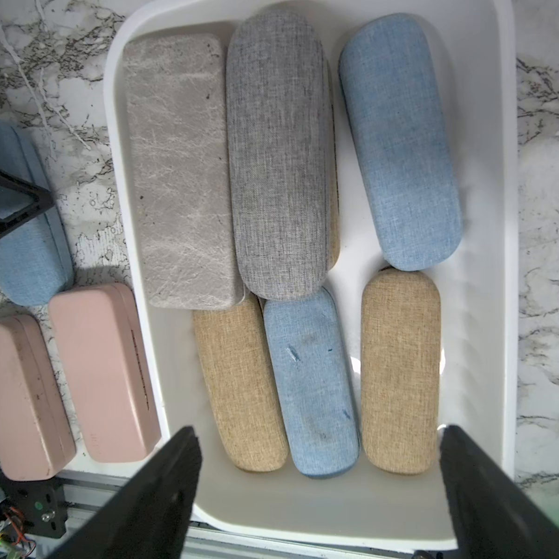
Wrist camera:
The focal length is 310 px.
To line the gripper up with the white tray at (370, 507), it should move 3.7 centimetres right and 17.6 centimetres down.
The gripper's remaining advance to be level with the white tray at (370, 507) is 8.2 centimetres.
